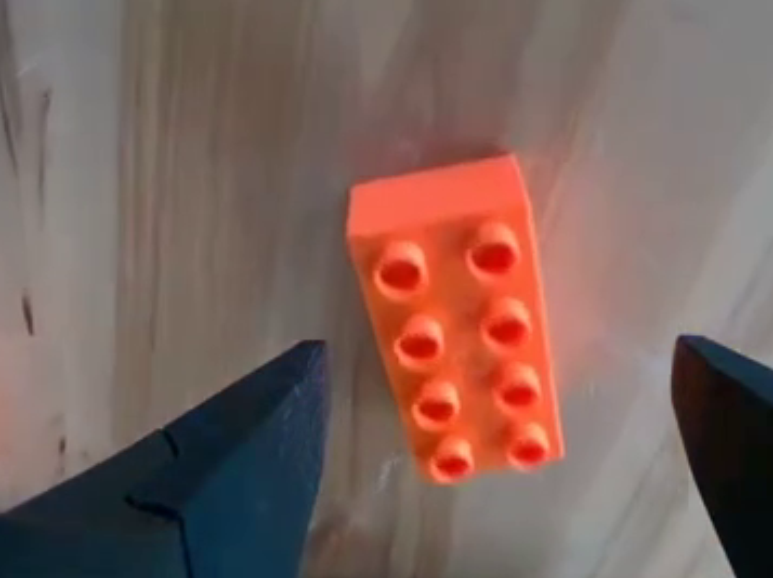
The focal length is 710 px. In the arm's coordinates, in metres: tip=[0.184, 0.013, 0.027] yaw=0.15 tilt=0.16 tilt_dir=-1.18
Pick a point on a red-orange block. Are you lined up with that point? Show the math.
Red-orange block: at (451, 314)
Where the gripper would land: (503, 328)
Gap right in the image: about -0.008 m
Gap up in the image: about 0.001 m
Image right, in the arm's axes = (cos(yaw), sin(yaw)) = (cos(0.15), sin(0.15)) = (0.989, 0.149)
Image up, in the arm's axes = (-sin(yaw), cos(yaw)) = (-0.149, 0.989)
Move = gap right * image right + gap up * image up = -0.008 * (0.989, 0.149) + 0.001 * (-0.149, 0.989) = (-0.008, 0.000) m
Target = tip + move = (0.184, 0.013) + (-0.008, 0.000) = (0.176, 0.013) m
Distance to move = sqrt((-0.008)^2 + 0.000^2) = 0.008 m
Lined up (within 0.02 m)? 0.008 < 0.02, so yes
